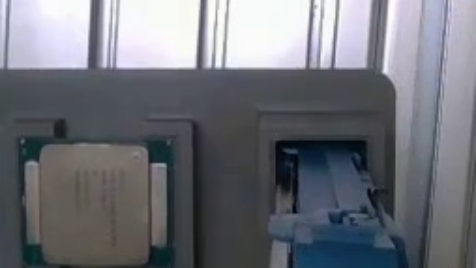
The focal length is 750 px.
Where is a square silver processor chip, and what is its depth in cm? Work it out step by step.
Pixel: (94, 186)
Edge pixels: (94, 145), (94, 265)
Size in the image = 265 − 145 = 120 px
Real size ≈ 4.2 cm
Depth = focal length × real size / size in the image = 750 × 4.2 / 120 = 26.2 cm
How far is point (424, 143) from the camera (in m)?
0.277
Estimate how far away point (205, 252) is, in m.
0.267
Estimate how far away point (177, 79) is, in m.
0.265
